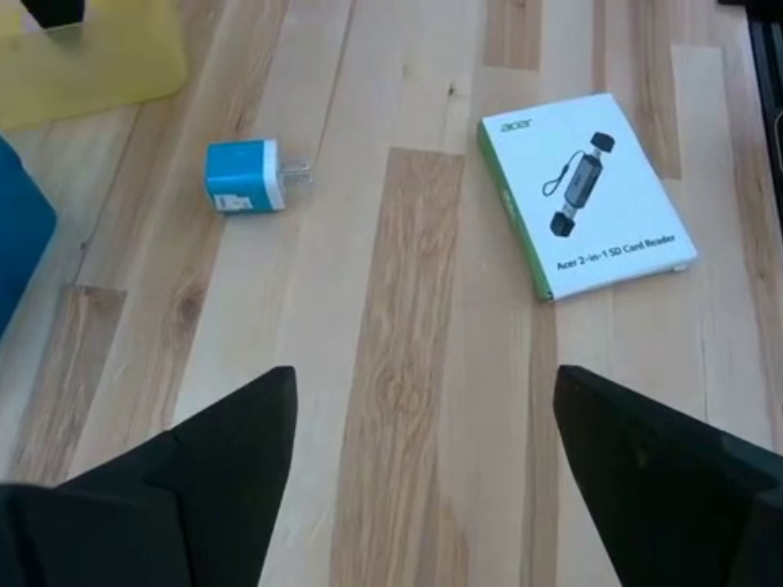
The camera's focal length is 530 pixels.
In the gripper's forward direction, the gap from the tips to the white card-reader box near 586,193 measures 20.5 cm.
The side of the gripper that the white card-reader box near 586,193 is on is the right.
